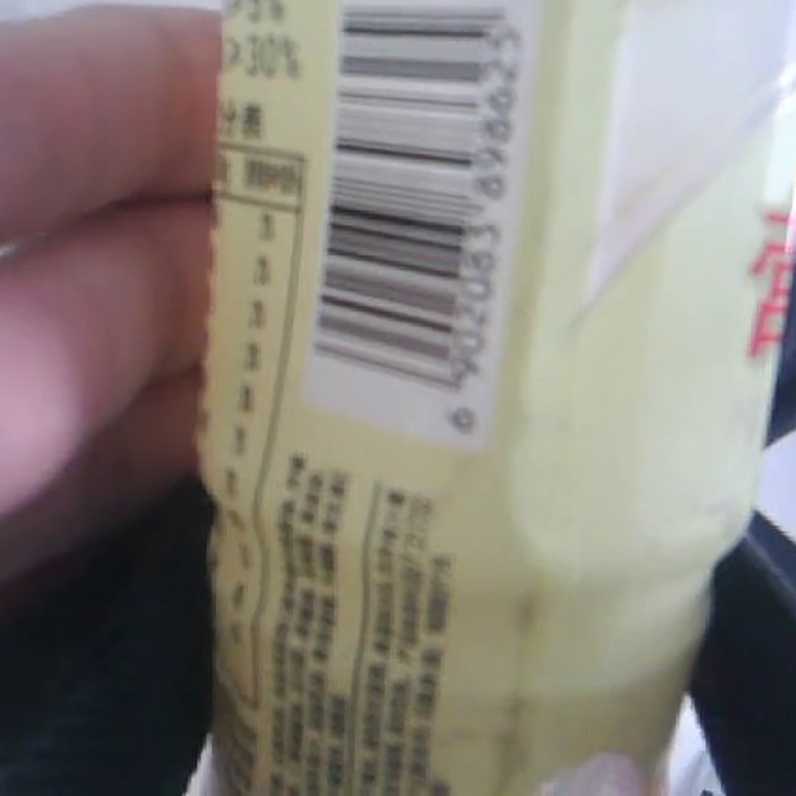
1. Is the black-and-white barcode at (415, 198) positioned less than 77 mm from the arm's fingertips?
Yep.
